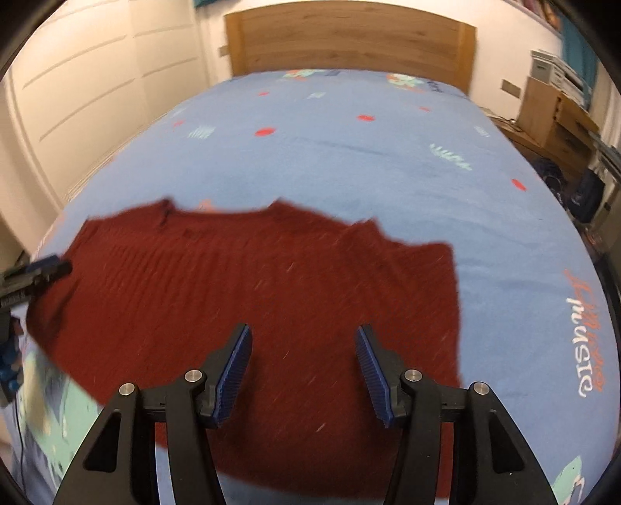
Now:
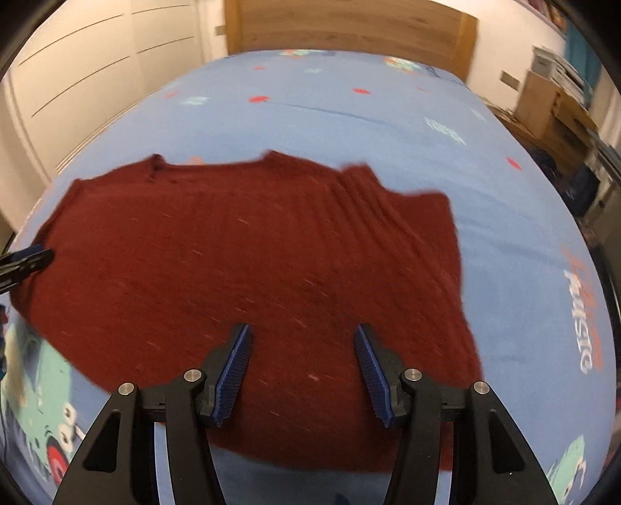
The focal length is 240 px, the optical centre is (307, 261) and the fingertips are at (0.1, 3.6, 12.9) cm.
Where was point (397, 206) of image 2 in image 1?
[402, 257]
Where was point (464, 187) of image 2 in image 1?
[468, 221]
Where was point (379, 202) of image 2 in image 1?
[385, 256]
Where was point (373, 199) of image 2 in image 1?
[379, 253]
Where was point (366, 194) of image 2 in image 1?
[370, 251]
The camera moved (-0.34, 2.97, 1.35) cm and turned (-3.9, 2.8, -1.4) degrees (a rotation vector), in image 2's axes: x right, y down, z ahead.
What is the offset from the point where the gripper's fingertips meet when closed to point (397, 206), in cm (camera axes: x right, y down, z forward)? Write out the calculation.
In image 1: (402, 257)
Lens distortion: too large to triangulate
Depth ≈ 16.8 cm
Right of the camera ≈ 6.7 cm
Down from the camera ≈ -4.1 cm
Offset = (right, down, depth) - fingertips = (6.7, -4.1, 16.8) - (0.1, 3.6, 12.9) = (6.6, -7.7, 3.9) cm
Would the fingertips close on that exact spot? no
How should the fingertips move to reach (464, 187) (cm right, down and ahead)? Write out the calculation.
In image 1: (468, 221)
Lens distortion: too large to triangulate
Depth ≈ 23.6 cm
Right of the camera ≈ 19.1 cm
Down from the camera ≈ -9.0 cm
Offset = (right, down, depth) - fingertips = (19.1, -9.0, 23.6) - (0.1, 3.6, 12.9) = (19.0, -12.6, 10.7) cm
Would the fingertips close on that exact spot? no
